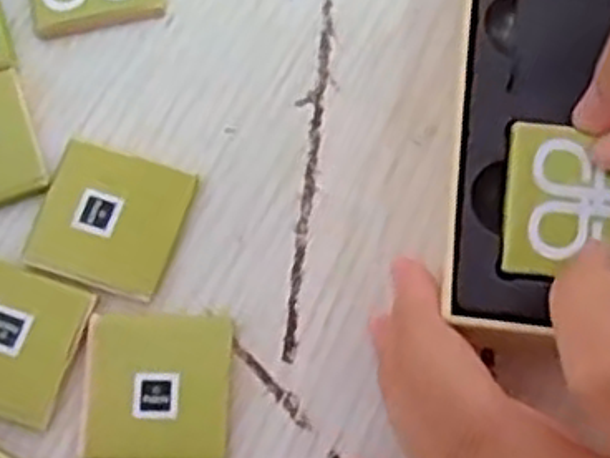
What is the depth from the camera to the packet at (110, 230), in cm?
25.9
